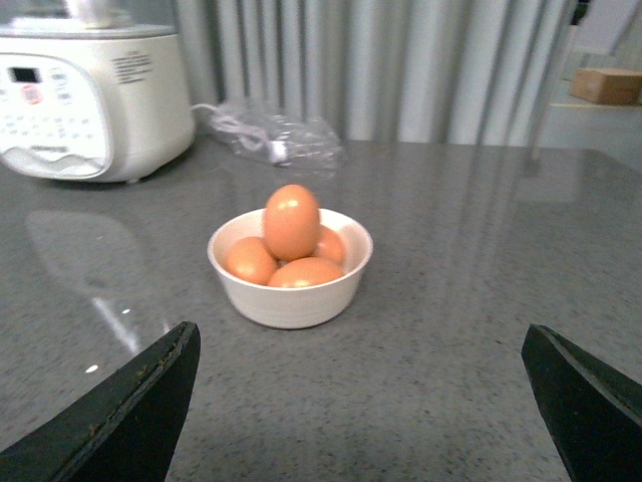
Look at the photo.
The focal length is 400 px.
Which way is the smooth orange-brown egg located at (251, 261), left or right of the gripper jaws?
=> left
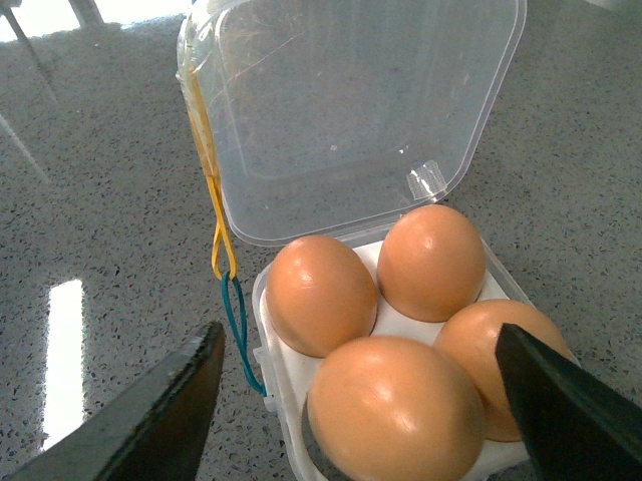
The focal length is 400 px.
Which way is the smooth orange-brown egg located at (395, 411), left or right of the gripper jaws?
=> right
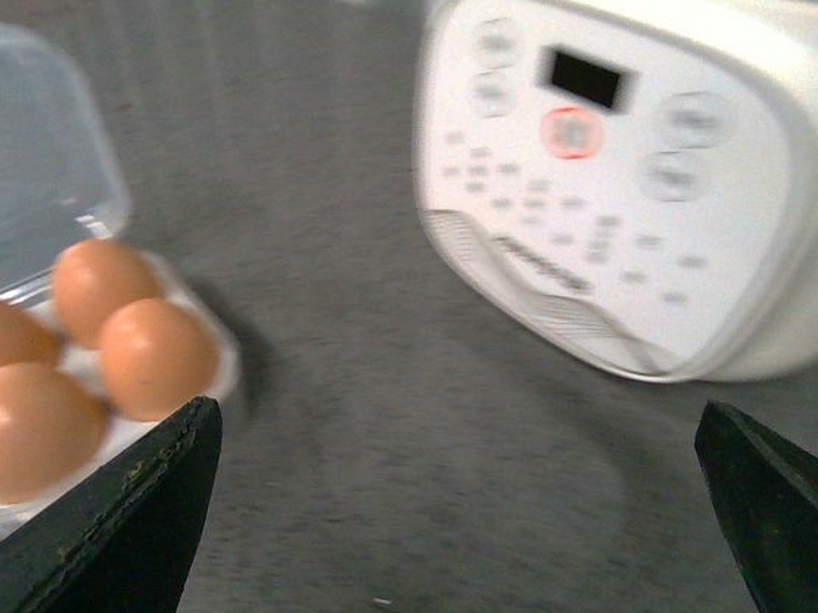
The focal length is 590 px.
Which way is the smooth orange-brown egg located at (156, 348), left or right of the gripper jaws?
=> left
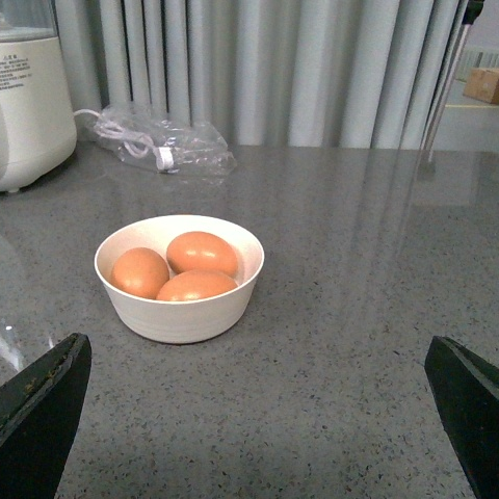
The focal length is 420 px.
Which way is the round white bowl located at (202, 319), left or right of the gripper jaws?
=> left
